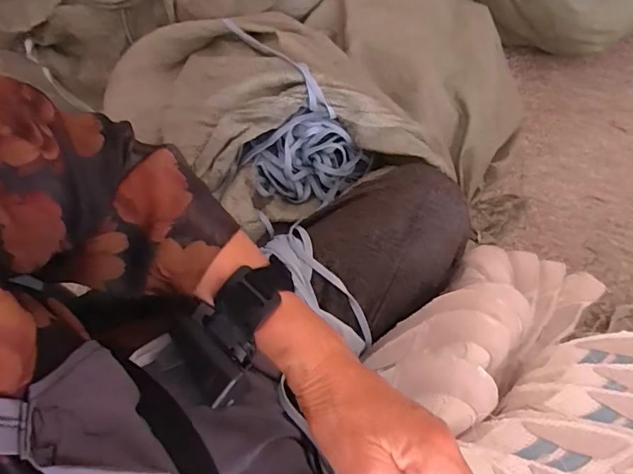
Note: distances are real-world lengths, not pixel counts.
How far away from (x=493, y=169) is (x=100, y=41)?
664 mm

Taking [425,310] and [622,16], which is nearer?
[425,310]

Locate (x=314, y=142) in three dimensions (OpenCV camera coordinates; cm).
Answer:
(-0.3, -11.2, 55.8)

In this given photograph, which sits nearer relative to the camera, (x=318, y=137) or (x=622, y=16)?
(x=318, y=137)

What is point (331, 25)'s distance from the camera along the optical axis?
30.65 inches

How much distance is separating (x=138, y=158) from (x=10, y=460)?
18.6cm

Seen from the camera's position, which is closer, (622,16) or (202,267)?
(202,267)

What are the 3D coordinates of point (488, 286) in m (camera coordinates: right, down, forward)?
(0.183, 0.053, 0.502)

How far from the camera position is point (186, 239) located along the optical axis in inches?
11.99

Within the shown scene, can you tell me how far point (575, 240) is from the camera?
3.066ft

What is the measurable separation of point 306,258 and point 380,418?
0.246 metres

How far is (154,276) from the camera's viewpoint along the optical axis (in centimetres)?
33.3

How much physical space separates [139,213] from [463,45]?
660 millimetres

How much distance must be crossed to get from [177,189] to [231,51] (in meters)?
0.335

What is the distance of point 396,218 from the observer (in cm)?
49.7

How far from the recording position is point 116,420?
0.244m

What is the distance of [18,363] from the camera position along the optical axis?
194 millimetres

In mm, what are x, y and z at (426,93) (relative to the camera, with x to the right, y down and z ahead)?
(170, -221, 726)

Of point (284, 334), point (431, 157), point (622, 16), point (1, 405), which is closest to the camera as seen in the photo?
point (1, 405)

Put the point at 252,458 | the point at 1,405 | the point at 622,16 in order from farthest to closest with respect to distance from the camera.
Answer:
1. the point at 622,16
2. the point at 252,458
3. the point at 1,405

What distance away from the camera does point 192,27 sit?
1.942 feet

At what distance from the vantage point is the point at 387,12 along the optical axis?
29.57 inches

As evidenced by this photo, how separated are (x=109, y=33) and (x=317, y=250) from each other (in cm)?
52.7
